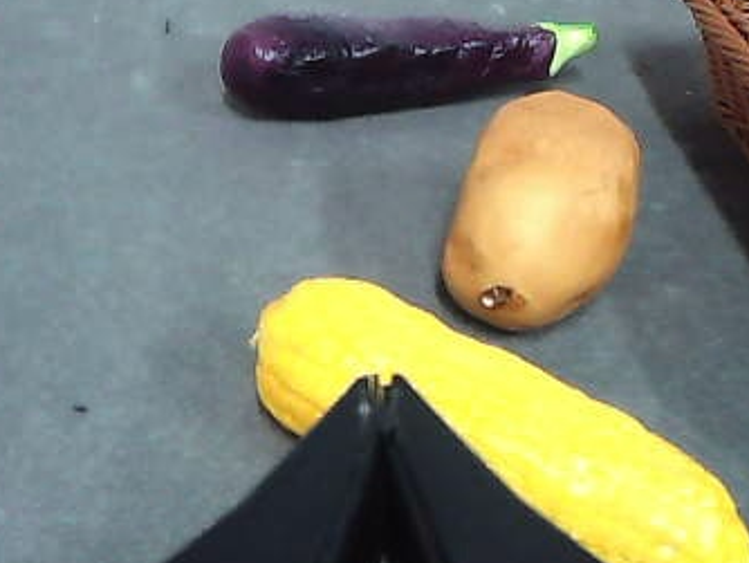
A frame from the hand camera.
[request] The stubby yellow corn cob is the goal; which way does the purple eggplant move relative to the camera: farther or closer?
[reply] closer
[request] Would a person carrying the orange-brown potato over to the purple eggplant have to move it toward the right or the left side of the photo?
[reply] left
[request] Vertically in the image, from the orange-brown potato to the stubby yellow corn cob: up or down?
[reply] down
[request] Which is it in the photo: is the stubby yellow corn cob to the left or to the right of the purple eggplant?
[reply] right
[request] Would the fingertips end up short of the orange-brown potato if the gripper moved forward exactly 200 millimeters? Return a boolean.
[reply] False
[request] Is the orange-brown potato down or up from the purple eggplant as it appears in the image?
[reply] down
